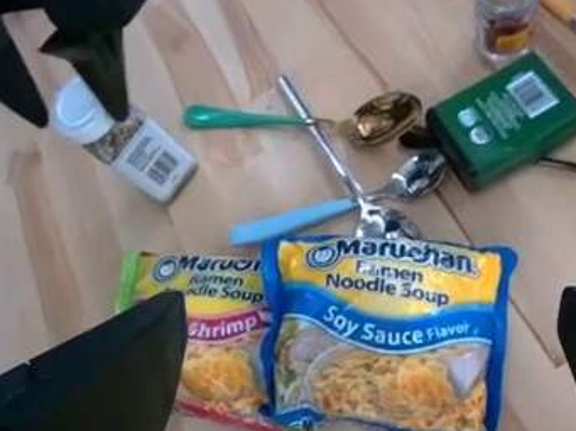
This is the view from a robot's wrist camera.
Prompt: will need to grip the green box, how wide is it
In m, please. Round it.
Response: Around 0.08 meters, I'd say.

Prompt: how far apart the bottle at (127, 144) and the green box at (510, 119)
In m, please. Round it.
Response: About 0.25 meters.

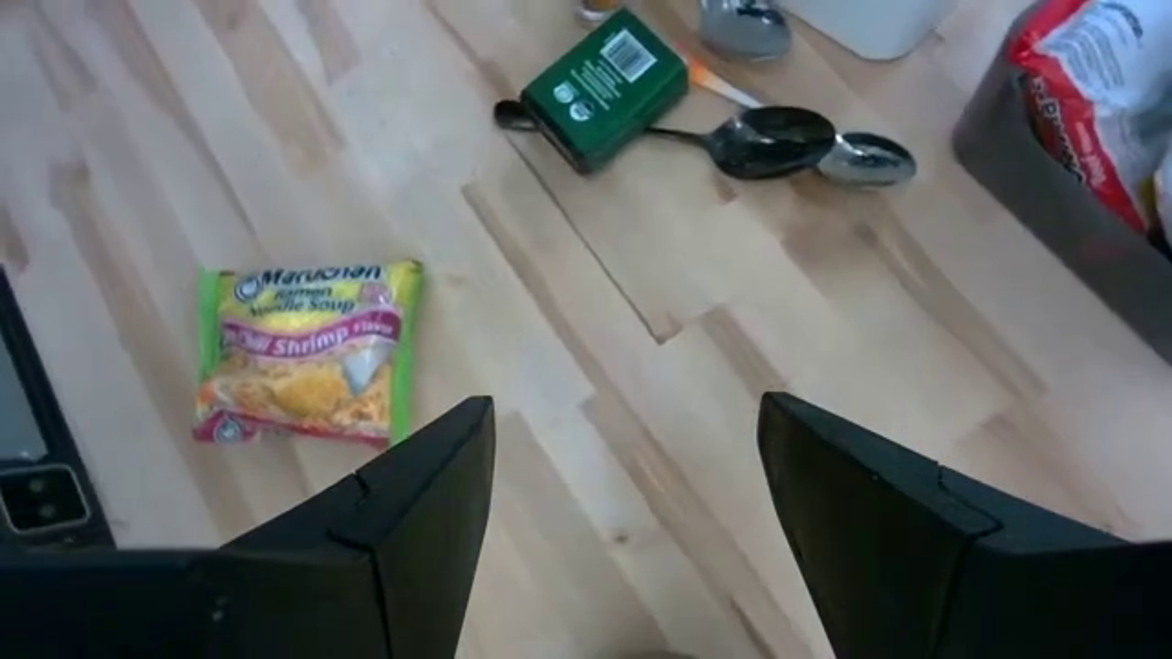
Prompt: how far apart the packet at (306, 330) and the green box at (612, 85)
In m, please. Round it.
Response: About 0.22 meters.

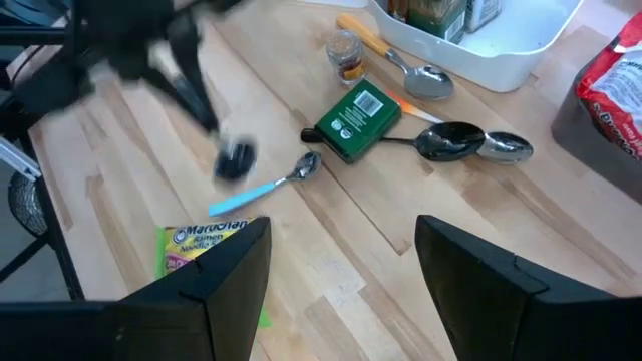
Prompt: how far apart the green box at (364, 115) and the green packet at (184, 241)
In m, please. Round it.
Response: About 0.25 meters.

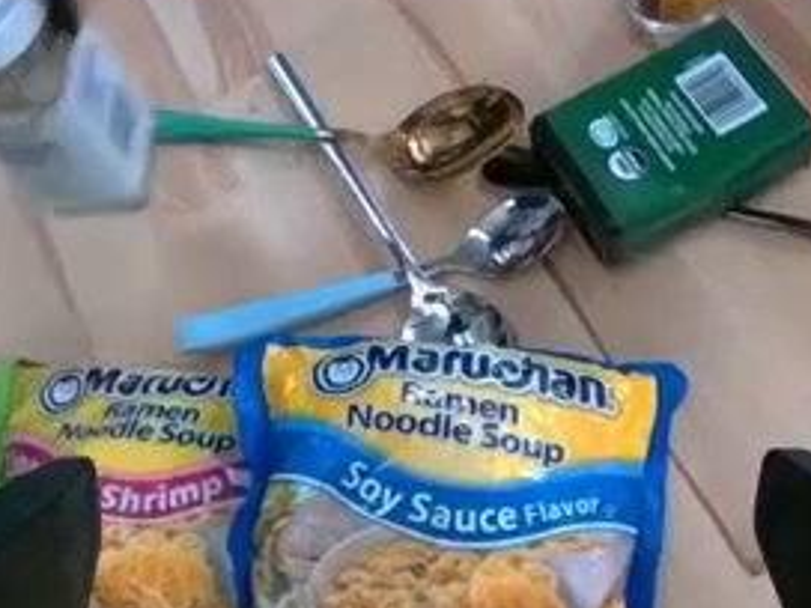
Prompt: how far apart the bottle at (37, 84) and the green box at (684, 135)
In m, please. Round it.
Response: About 0.22 meters.

